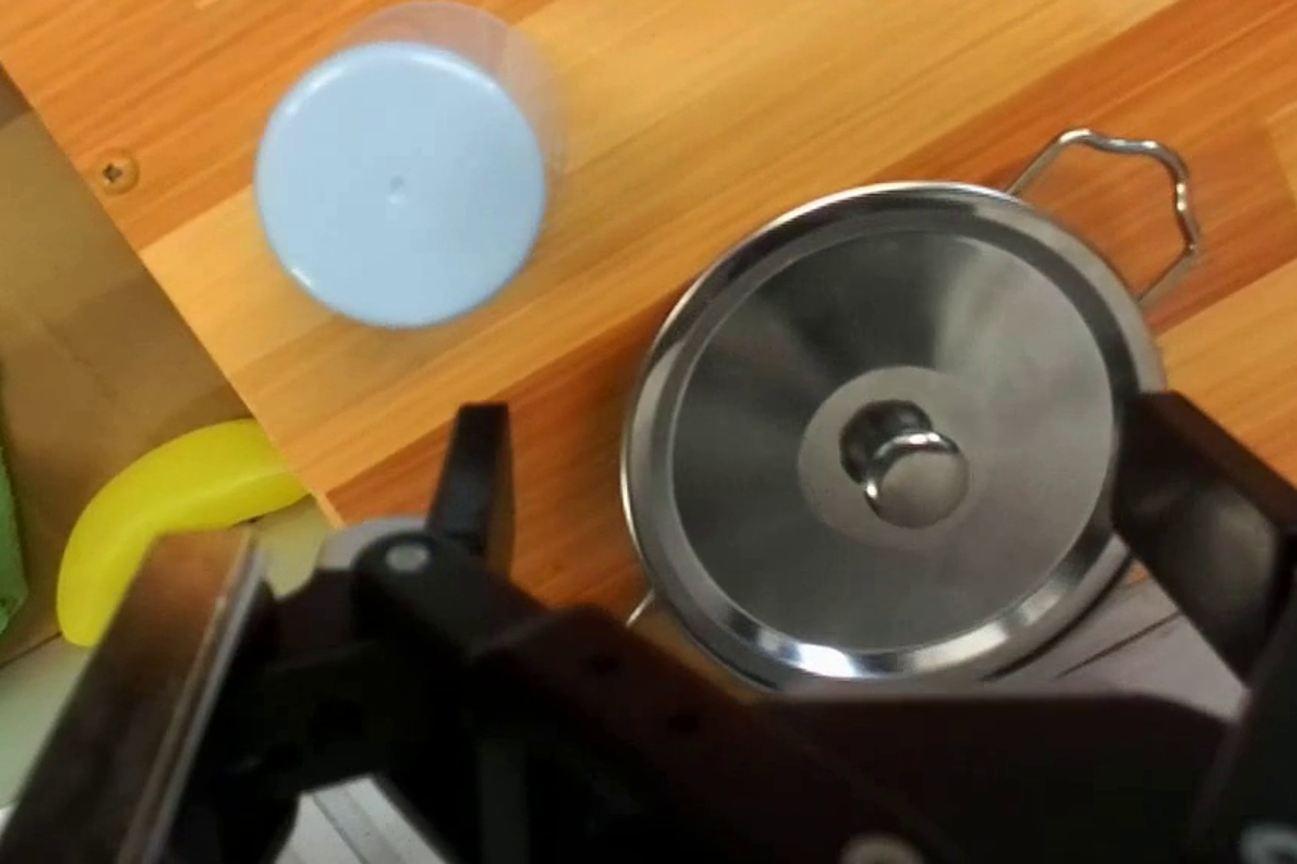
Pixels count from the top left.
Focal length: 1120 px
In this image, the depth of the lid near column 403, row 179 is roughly 6 inches.
